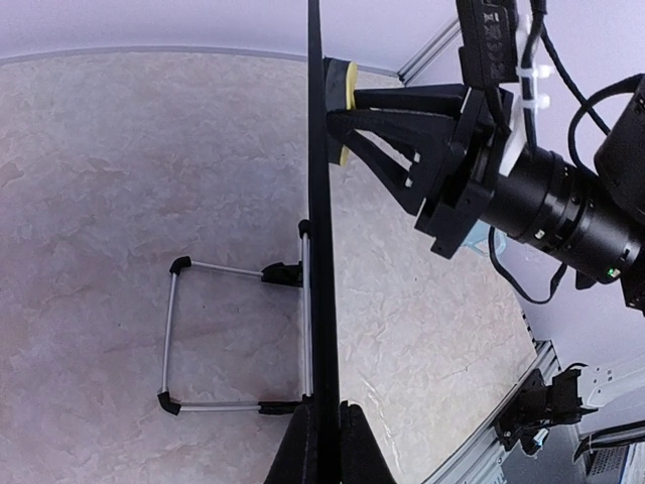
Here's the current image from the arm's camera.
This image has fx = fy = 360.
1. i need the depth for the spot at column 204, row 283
approx. 35.7 cm
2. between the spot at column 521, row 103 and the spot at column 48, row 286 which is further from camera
the spot at column 48, row 286
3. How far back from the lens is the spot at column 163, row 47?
approx. 46.8 cm
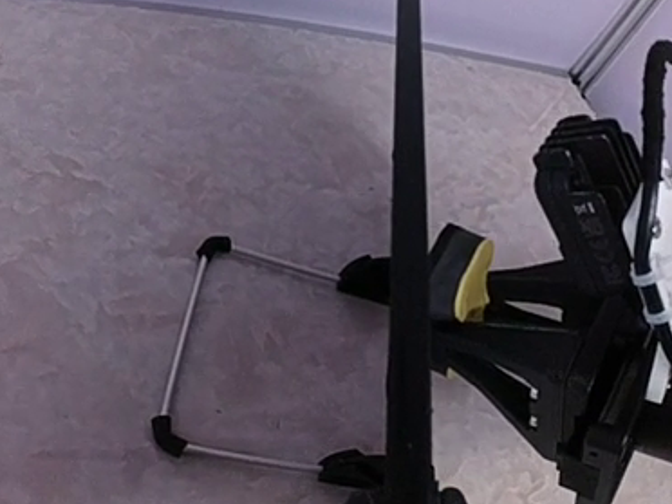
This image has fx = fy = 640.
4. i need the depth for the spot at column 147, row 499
approx. 32.1 cm
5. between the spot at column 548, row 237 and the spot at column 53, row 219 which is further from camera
the spot at column 548, row 237
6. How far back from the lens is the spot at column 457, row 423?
approx. 42.9 cm
